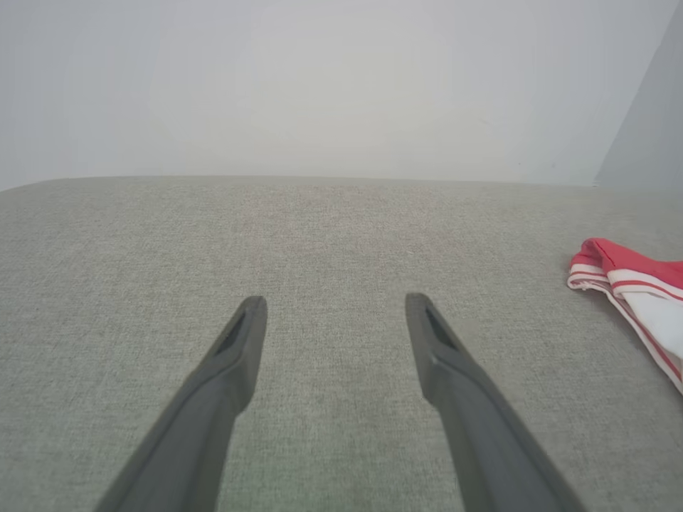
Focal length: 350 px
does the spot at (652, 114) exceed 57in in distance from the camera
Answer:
No.
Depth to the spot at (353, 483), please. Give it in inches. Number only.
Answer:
5.8
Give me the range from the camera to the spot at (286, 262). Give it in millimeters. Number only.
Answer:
251
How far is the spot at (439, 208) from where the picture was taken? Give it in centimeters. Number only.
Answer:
32.9
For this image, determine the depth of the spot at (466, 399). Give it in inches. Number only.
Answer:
2.8
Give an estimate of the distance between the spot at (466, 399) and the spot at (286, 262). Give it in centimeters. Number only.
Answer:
19.3
